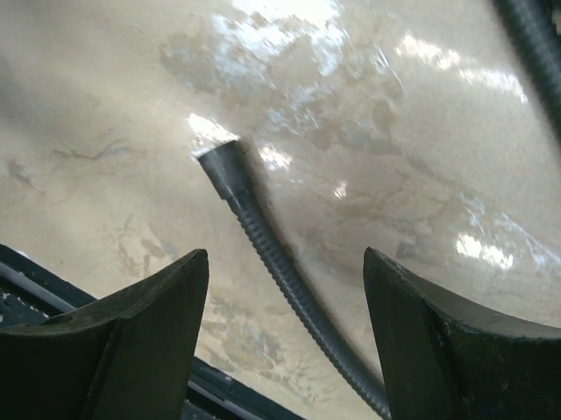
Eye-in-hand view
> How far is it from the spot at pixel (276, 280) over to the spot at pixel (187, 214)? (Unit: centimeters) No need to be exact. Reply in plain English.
The distance is about 7cm.
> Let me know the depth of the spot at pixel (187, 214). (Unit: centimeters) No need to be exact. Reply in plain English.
It's 21cm away.
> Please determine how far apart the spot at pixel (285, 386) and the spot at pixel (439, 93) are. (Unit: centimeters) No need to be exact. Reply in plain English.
roughly 19cm
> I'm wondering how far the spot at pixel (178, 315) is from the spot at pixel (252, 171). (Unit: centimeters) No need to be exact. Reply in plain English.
My estimate is 10cm.
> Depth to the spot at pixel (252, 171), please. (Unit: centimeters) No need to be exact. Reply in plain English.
19cm.
